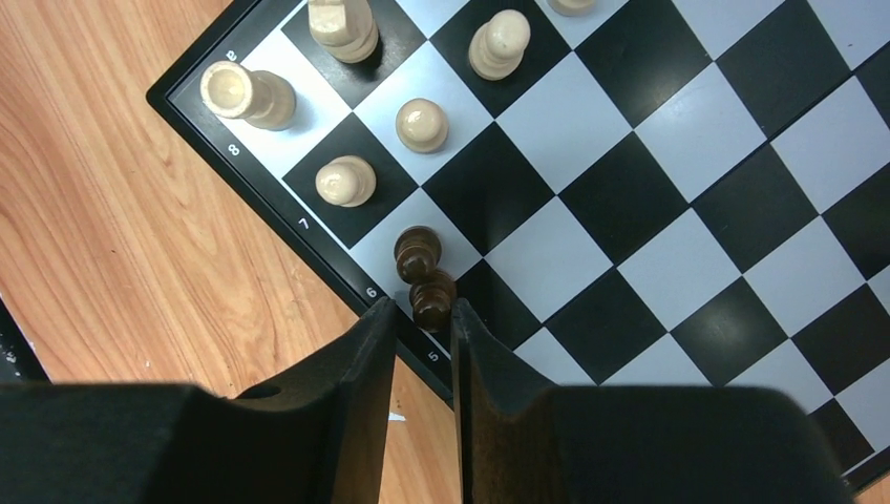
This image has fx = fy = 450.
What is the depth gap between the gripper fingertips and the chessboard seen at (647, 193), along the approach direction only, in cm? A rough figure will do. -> 3 centimetres
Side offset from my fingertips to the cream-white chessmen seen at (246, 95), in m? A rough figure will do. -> Left by 0.04 metres
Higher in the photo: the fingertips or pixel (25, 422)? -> The fingertips
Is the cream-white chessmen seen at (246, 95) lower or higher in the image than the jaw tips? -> Higher
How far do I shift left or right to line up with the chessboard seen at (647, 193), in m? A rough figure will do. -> Right by 0.07 metres
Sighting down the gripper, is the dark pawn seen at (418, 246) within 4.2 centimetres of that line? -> Yes
